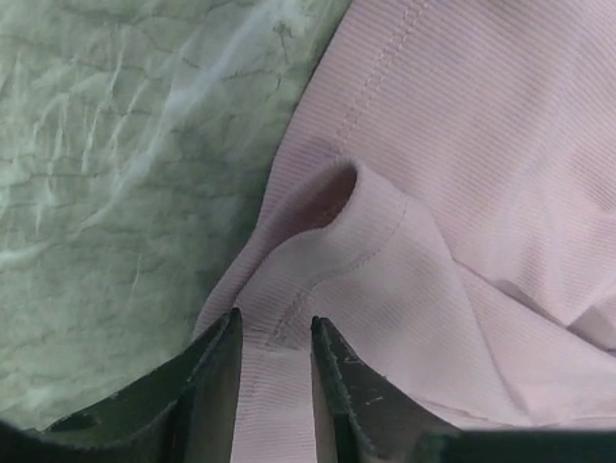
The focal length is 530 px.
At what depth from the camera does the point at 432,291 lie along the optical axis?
155 millimetres

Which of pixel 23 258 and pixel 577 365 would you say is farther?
pixel 577 365

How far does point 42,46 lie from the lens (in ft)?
0.376

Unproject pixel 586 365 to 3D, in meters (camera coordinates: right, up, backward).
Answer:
(0.112, -0.054, -0.211)

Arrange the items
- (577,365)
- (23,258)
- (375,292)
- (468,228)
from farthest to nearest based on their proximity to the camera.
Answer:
(577,365) → (468,228) → (375,292) → (23,258)

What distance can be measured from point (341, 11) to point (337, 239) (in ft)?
0.194

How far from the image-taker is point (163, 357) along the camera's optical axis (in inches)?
6.28

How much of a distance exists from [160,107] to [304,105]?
38mm

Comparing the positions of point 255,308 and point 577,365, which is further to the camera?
point 577,365

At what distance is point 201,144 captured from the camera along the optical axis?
0.138 m

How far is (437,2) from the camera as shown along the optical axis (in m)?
0.142

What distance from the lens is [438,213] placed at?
16.8 centimetres

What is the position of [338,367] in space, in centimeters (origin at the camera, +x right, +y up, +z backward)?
(0.6, -2.6, -10.1)

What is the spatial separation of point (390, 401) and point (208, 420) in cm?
3.3

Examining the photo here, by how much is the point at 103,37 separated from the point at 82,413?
8.3 cm

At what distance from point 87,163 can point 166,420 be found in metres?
0.077

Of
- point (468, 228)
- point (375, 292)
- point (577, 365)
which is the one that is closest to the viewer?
point (375, 292)

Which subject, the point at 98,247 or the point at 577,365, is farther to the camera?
the point at 577,365

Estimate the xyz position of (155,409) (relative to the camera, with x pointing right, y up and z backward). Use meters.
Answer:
(-0.023, -0.027, -0.079)

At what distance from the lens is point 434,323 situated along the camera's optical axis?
16.3 centimetres

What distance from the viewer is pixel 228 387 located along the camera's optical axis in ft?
0.390

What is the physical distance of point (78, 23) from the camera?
0.116 metres
